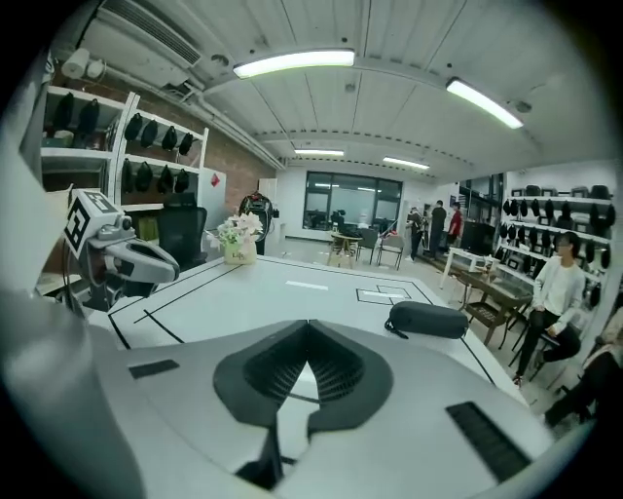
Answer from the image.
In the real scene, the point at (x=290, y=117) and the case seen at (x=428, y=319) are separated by 3.5 meters, point to point.
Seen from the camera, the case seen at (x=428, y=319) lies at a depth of 0.2 meters.
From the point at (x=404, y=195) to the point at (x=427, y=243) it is 1.8 meters.
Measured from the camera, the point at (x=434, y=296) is 0.4 meters away.
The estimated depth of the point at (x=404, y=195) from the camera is 4.4 meters.
